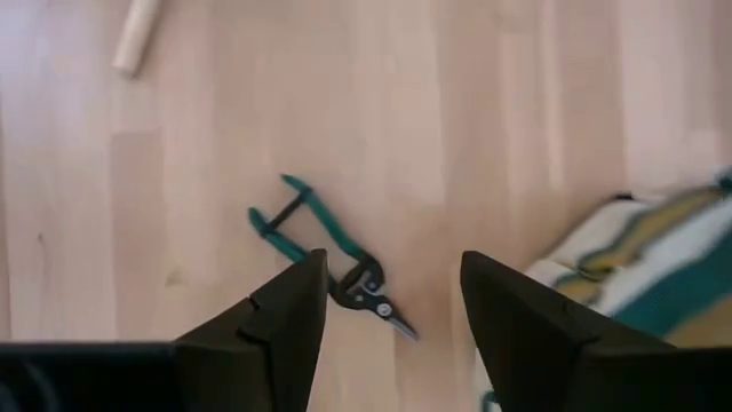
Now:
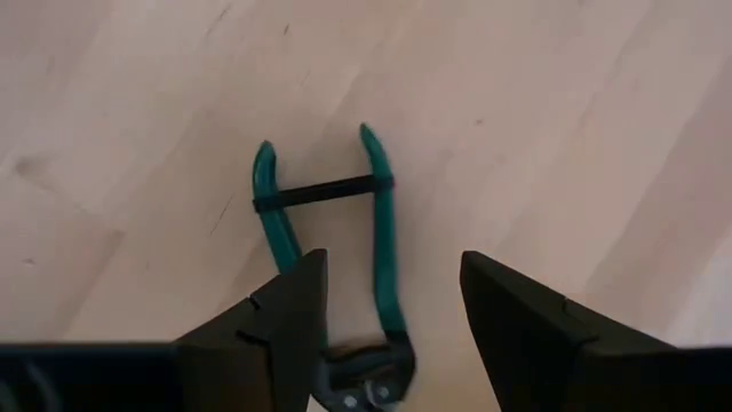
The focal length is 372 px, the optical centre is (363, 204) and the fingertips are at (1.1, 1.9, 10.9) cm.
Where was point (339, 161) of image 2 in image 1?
[283, 196]
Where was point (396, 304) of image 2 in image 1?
[356, 247]
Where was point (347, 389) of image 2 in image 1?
[351, 288]
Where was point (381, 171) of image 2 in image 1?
[302, 188]
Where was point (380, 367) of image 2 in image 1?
[363, 274]
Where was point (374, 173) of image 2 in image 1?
[300, 191]
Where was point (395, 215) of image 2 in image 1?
[324, 204]
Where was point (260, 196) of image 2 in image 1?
[260, 231]
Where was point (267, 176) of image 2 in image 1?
[258, 222]
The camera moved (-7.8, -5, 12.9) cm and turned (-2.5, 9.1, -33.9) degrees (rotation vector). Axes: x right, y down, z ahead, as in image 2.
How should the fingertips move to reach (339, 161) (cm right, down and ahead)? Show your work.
Match in image 1: (283, 196)
Lens distortion: small
Corrected for the turn = (283, 196) rotated by (2.5, -9.1, 33.9) degrees = (246, 117)
Parallax in x = 246 - 339 = -93 px
Pixels from centre = 246 - 363 = -117 px
Depth = (focal length · move right - pixels from centre · move ahead) / parallax = (372 · (-7.8) - (-117) · 12.9) / (-93) = (-2901.6 - (-1509.3)) / (-93) = -1392.3 / (-93) = 15.0 cm
Right of the camera = (x - centre x) · depth / focal length = (339 - 363) · 15.0 / 372 = -1.0 cm
Down from the camera = (y - centre y) · depth / focal length = (161 - 204) · 15.0 / 372 = -1.7 cm
From the fingertips = (right, down, depth) - fingertips = (-1.0, -1.7, 15.0) - (1.1, 1.9, 10.9) = (-2.1, -3.6, 4.1) cm
Between the fingers? no
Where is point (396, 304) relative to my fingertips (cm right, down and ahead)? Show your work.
Match in image 1: (356, 247)
Lens distortion: small
Corrected for the turn = (356, 247) rotated by (2.5, -9.1, 33.9) degrees = (281, 204)
Parallax in x = 281 - 396 = -115 px
Pixels from centre = 281 - 363 = -82 px
Depth = (focal length · move right - pixels from centre · move ahead) / parallax = (372 · (-7.8) - (-82) · 12.9) / (-115) = (-2901.6 - (-1057.8)) / (-115) = -1843.8 / (-115) = 16.0 cm
Right of the camera = (x - centre x) · depth / focal length = (396 - 363) · 16.0 / 372 = 1.4 cm
Down from the camera = (y - centre y) · depth / focal length = (304 - 204) · 16.0 / 372 = 4.3 cm
From the fingertips = (right, down, depth) - fingertips = (1.4, 4.3, 16.0) - (1.1, 1.9, 10.9) = (0.3, 2.4, 5.1) cm
Between the fingers? no
